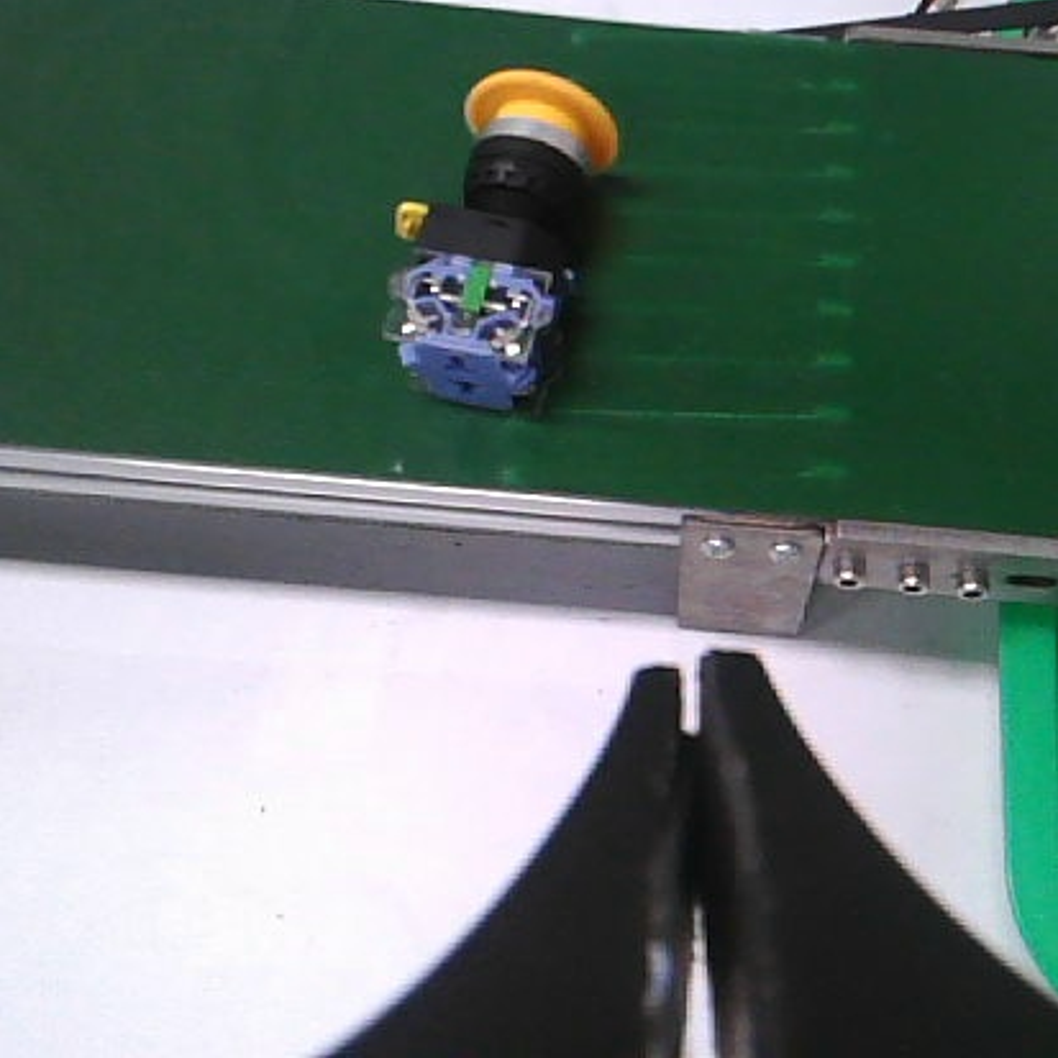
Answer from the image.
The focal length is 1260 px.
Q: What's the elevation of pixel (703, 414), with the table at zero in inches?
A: Approx. 2.7 in.
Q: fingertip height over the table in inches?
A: Approx. 8.2 in.
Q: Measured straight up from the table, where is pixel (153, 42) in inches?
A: Approx. 2.8 in.
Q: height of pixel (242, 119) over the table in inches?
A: Approx. 2.8 in.
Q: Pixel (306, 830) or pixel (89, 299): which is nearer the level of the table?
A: Pixel (306, 830).
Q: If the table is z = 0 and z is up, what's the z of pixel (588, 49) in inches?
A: Approx. 2.8 in.
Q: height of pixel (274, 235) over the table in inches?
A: Approx. 2.7 in.
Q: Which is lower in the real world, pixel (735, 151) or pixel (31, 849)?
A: Pixel (31, 849).
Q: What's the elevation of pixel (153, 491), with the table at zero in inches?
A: Approx. 2.2 in.
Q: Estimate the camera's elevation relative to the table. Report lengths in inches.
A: Approx. 12.8 in.
